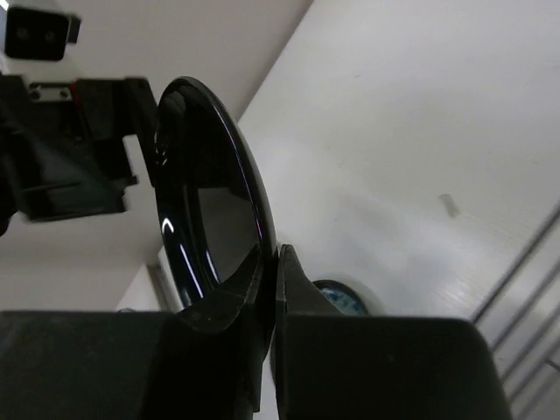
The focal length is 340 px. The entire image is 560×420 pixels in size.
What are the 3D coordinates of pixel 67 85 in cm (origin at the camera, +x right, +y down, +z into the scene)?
(-17.5, -9.7, 27.0)

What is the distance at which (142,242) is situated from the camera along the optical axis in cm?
80.3

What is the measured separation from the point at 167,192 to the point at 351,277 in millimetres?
254

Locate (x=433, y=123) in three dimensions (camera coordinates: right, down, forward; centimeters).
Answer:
(17.6, -10.1, 41.2)

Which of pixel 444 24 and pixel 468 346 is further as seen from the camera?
pixel 444 24

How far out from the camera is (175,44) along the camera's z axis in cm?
67.8

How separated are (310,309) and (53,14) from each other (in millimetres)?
302

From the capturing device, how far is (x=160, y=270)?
79.2 cm

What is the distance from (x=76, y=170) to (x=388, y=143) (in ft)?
1.169

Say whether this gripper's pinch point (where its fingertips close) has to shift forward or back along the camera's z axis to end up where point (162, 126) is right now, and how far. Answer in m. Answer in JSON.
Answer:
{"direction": "forward", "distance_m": 0.060}

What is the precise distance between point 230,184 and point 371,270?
0.871 feet

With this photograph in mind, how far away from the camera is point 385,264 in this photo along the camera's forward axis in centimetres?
38.2

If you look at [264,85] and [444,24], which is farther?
[264,85]

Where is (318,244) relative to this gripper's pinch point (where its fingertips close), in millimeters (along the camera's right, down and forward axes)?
(48, 31, 315)

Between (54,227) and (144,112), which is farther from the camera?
(54,227)

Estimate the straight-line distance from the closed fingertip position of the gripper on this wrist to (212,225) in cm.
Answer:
6.5

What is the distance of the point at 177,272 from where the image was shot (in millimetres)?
235

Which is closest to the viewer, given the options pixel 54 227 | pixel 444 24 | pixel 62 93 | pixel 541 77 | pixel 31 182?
pixel 31 182

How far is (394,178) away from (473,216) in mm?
109

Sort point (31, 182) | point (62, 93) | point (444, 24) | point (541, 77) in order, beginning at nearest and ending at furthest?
point (31, 182), point (62, 93), point (541, 77), point (444, 24)

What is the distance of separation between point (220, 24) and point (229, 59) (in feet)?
0.226

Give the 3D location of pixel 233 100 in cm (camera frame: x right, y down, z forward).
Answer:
(-12.3, -24.3, 77.8)

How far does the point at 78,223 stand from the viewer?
0.716m

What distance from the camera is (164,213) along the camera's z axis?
0.780 ft

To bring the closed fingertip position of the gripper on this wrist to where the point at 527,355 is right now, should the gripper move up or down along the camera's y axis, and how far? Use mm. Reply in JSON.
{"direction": "down", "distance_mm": 97}

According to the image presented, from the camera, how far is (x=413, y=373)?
0.030 m

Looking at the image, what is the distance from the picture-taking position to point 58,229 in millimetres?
701
